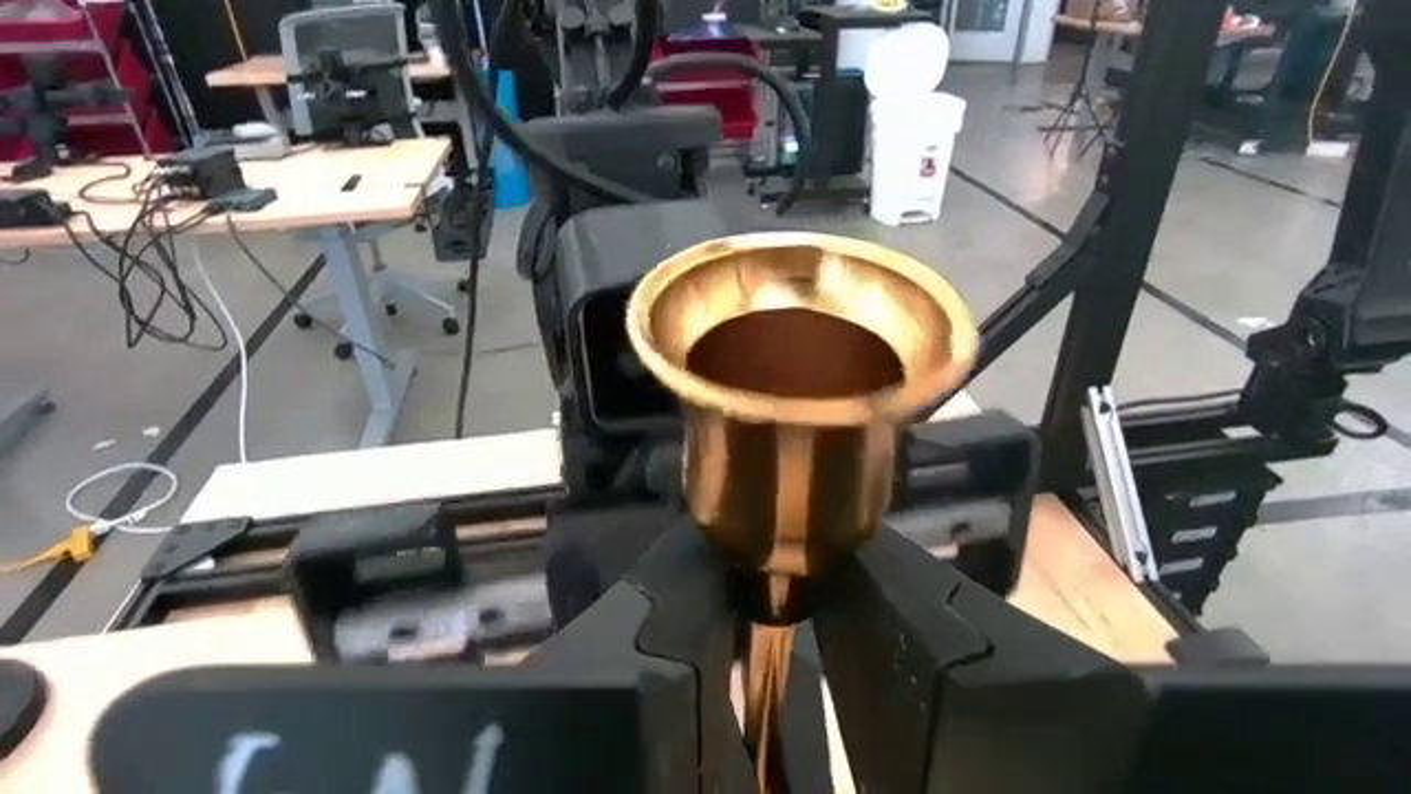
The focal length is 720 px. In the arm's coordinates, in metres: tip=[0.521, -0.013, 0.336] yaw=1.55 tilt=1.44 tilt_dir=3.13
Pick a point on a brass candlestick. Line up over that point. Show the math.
Brass candlestick: at (805, 338)
Where the gripper would land: (777, 528)
Error right in the image ≈ 0.003 m
Error up in the image ≈ -0.006 m, after correcting for the viewing angle (in raw pixels, the point is above the landing spot)
Image right, in the arm's axes = (cos(yaw), sin(yaw)) = (cos(1.55), sin(1.55)) = (0.021, 1.000)
Image up, in the arm's axes = (-sin(yaw), cos(yaw)) = (-1.000, 0.021)
Move = error right × image right + error up × image up = 0.003 × (0.021, 1.000) + (-0.006) × (-1.000, 0.021) = (0.006, 0.003) m
Goal = tip + move = (0.521, -0.013) + (0.006, 0.003) = (0.527, -0.010) m
Length of the move = √(0.006² + 0.003²) = 0.007 m
Lined up before moving (within 0.02 m)? 0.007 < 0.02, so yes
